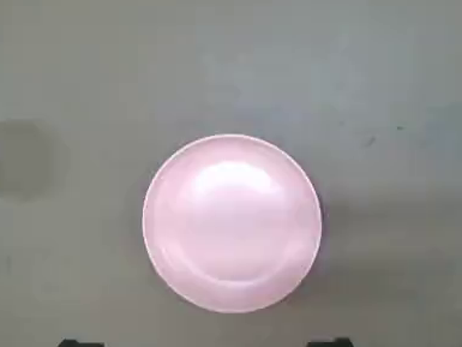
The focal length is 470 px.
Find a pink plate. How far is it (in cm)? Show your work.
Pixel: (232, 216)
Edges: (143, 223), (321, 223)
Size in pixels = 321 - 143 = 178 px
Physical size ≈ 19.9 cm
Distance from the camera = focal length * physical size / size in pixels = 470 * 19.9 / 178 = 52.5 cm
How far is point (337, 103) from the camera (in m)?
0.503
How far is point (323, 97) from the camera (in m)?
0.504
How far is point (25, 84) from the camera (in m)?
0.543
